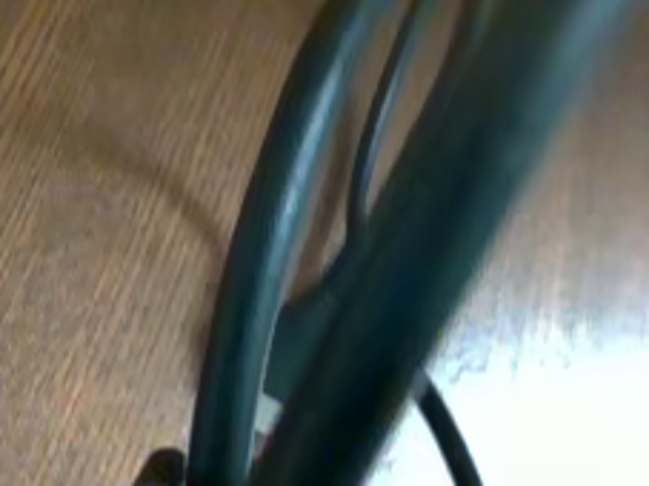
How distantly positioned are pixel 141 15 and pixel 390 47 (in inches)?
2.96

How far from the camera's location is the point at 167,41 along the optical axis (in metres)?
0.26

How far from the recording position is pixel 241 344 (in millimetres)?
89

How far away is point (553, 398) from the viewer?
266 mm

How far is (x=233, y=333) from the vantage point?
0.09m

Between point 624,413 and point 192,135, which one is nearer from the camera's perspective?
point 192,135

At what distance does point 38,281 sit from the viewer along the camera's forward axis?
0.739 ft

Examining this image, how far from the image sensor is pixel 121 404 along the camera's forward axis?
8.80 inches

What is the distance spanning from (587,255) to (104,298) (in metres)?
0.14

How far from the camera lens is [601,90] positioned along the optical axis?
31.0cm

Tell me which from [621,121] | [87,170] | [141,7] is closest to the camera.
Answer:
[87,170]

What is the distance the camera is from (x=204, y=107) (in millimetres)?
256

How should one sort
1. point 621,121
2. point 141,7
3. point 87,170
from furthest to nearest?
point 621,121, point 141,7, point 87,170

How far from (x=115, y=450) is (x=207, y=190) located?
72 millimetres

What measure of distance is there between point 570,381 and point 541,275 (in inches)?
1.20

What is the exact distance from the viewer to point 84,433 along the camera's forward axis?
218 mm

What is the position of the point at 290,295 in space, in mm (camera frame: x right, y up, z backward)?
(-10, -14, -248)

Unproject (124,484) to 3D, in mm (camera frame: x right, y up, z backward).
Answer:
(-47, -57, -218)

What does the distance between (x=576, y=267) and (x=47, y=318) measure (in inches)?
6.05

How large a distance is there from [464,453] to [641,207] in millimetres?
102

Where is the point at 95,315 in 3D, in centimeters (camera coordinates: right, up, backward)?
(-5.7, -1.8, -22.8)

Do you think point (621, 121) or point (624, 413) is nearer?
point (624, 413)

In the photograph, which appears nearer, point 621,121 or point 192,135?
point 192,135
